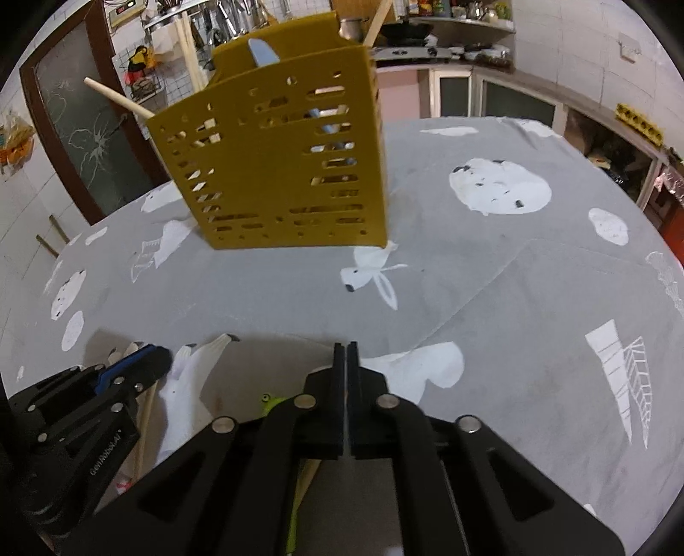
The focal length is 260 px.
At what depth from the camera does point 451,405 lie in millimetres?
109

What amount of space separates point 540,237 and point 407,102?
1.227m

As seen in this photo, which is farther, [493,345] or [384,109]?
[384,109]

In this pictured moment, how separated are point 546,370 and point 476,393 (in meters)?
0.045

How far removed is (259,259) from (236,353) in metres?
0.076

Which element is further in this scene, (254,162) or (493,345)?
(254,162)

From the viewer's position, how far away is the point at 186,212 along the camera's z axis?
0.264m

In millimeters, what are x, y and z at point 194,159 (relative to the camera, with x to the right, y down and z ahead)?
(-99, -81, 142)

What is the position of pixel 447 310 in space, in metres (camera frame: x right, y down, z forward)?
(0.059, 0.017, 0.140)

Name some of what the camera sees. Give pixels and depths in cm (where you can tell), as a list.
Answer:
- stick (145, 424): 11.8 cm
- holder (278, 171): 14.6 cm
- green utensil (269, 401)
- pale blue utensil (263, 52)

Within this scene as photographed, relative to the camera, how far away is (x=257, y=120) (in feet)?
0.393

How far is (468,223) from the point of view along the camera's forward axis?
6.99 inches

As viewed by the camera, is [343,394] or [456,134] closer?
[343,394]

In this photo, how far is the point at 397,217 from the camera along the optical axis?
193mm

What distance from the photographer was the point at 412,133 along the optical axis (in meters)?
0.286

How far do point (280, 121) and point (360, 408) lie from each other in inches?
5.46

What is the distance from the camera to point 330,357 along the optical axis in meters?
0.136

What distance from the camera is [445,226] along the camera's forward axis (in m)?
0.179
